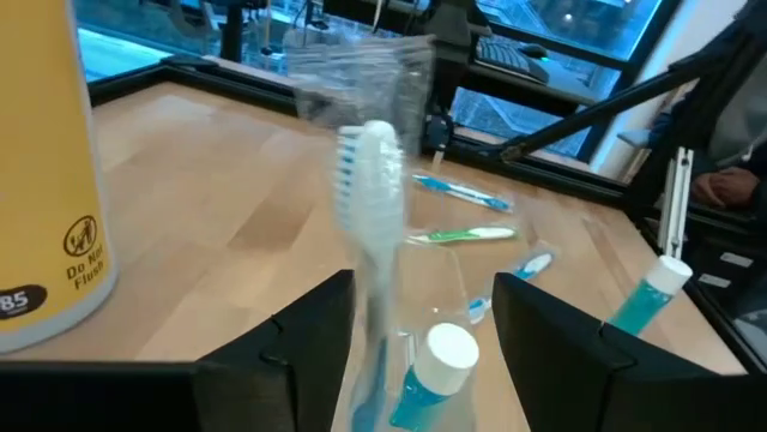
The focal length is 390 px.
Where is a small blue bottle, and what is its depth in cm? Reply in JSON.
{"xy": [669, 274], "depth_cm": 27.8}
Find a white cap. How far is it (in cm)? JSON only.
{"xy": [448, 353], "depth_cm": 15.7}
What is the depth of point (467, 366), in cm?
15.5
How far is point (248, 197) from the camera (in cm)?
38.2
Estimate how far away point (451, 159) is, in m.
0.578
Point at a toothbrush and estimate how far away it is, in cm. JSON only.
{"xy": [433, 184], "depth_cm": 48.8}
